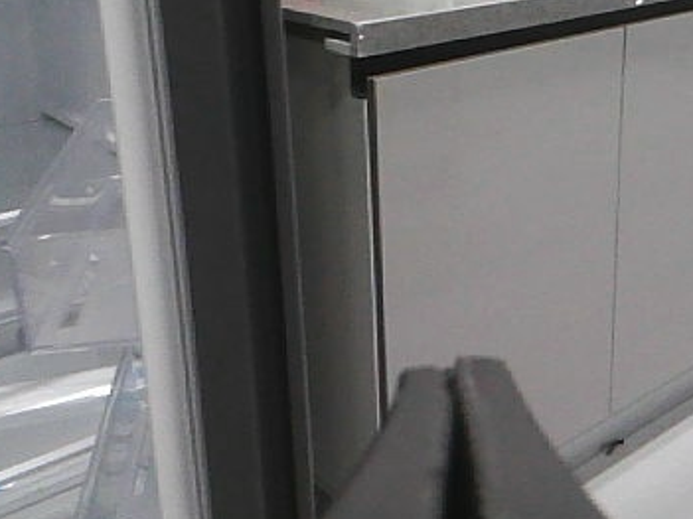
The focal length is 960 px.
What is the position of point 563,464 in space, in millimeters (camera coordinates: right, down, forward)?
(20, 18, 88)

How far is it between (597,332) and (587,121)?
34.8cm

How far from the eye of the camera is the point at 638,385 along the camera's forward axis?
1659 mm

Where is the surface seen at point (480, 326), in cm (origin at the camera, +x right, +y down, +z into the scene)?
(18.8, 9.4, 135.5)

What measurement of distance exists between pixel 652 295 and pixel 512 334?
35.5 centimetres

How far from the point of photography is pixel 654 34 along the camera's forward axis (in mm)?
1453

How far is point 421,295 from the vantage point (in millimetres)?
1290

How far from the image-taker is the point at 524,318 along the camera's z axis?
4.615 ft

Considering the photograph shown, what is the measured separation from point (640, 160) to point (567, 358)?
13.17 inches

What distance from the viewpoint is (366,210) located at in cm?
121.1

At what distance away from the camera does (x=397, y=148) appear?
1217 millimetres

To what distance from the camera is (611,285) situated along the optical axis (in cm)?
153.5

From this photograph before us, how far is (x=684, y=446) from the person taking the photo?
1699 mm

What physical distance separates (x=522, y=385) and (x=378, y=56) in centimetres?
56.5

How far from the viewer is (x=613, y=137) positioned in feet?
4.739

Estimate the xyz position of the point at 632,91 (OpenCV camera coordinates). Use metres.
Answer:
(0.445, -0.259, 1.453)

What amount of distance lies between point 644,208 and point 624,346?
237mm

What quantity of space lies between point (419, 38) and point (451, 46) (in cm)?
7.7
